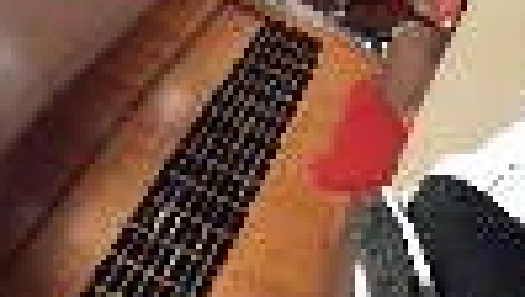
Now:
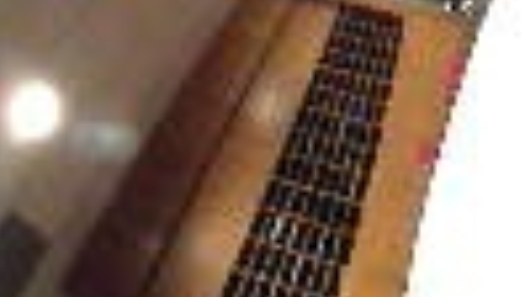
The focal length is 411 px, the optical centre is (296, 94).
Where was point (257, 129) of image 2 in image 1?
[158, 121]
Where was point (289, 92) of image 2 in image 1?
[197, 92]
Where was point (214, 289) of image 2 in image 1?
[86, 269]
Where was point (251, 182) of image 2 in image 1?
[143, 171]
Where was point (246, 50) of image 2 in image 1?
[164, 42]
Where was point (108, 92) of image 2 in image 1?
[21, 48]
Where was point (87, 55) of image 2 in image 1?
[11, 5]
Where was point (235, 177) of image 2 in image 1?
[128, 163]
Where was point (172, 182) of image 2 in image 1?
[64, 154]
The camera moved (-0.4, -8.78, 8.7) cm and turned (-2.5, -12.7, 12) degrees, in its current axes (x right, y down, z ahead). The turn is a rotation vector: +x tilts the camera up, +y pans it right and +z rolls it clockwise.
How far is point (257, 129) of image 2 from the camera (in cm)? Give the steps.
Same point in image 1: (158, 121)
Lens distortion: small
Corrected for the turn = (158, 121) rotated by (2.5, 12.7, -12) degrees = (260, 120)
Disparity in y = 120 - 129 = -9 px, too small to triangulate
Estimated depth: about 395.4 cm
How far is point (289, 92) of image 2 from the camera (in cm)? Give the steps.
Same point in image 1: (197, 92)
Lens distortion: small
Corrected for the turn = (197, 92) rotated by (2.5, 12.7, -12) degrees = (289, 85)
Disparity in y = 85 - 92 = -7 px, too small to triangulate
Estimated depth: about 420.2 cm
